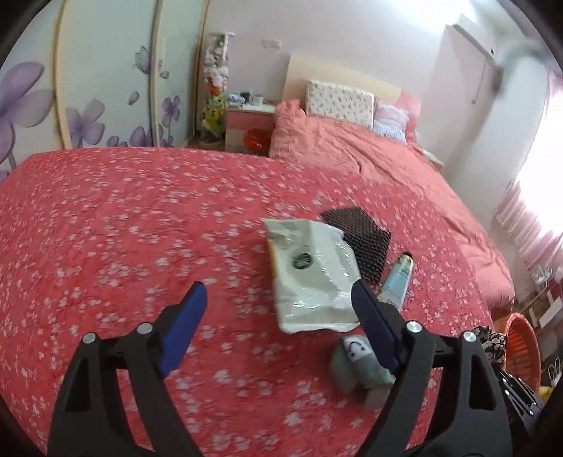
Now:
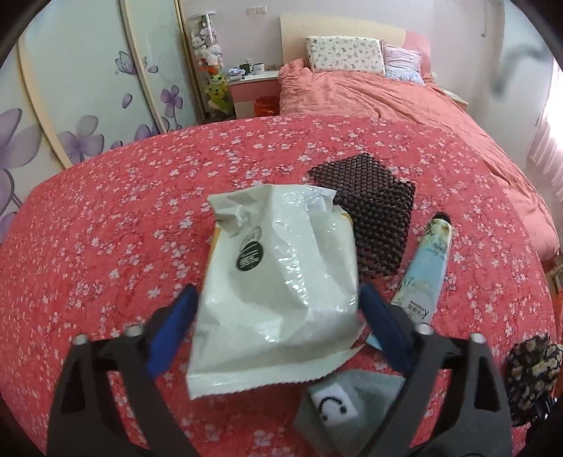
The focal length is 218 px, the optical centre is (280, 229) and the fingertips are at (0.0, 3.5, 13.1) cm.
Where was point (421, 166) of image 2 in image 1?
[395, 220]
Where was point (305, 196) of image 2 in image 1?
[329, 231]
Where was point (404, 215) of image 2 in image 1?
[383, 251]
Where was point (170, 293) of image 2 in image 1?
[226, 283]
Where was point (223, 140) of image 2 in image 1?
[252, 173]
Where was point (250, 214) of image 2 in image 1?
[295, 237]
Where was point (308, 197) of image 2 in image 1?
[331, 232]
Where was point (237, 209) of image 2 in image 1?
[286, 232]
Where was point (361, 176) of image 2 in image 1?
[355, 222]
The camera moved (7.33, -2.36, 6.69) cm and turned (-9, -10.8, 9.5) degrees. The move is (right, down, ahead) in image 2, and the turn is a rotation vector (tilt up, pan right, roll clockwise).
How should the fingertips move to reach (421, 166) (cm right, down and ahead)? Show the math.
Same point in image 1: (395, 220)
Lens distortion: too large to triangulate
Estimated depth ~ 20.8 cm
Right of the camera ~ 16.4 cm
Down from the camera ~ -7.5 cm
From the fingertips = (right, down, depth) - fingertips = (16.4, -7.5, 20.8) - (0.0, 3.5, 13.1) = (16.4, -11.0, 7.7) cm
Would closing now pinch that exact spot? no
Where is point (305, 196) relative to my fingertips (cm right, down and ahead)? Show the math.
Same point in image 1: (329, 231)
Lens distortion: small
Without the rotation = (329, 231) rotated by (9, 10.8, -9.5) degrees = (372, 183)
Disparity in x = 372 - 305 = 67 px
Pixels from centre = 372 - 280 = 92 px
Depth = (focal length * move right - pixels from centre * move ahead) / disparity = (218 * 7.33 - 92 * 6.69) / 67 = (1597.94 - 615.48) / 67 = 982.46 / 67 = 14.7 cm
Right of the camera = (x - centre x) * depth / focal length = (305 - 280) * 14.7 / 218 = 1.7 cm
Down from the camera = (y - centre y) * depth / focal length = (196 - 229) * 14.7 / 218 = -2.2 cm
From the fingertips = (right, down, depth) - fingertips = (1.7, -2.2, 14.7) - (0.0, 3.5, 13.1) = (1.7, -5.7, 1.6) cm
Would closing now pinch that exact spot? no
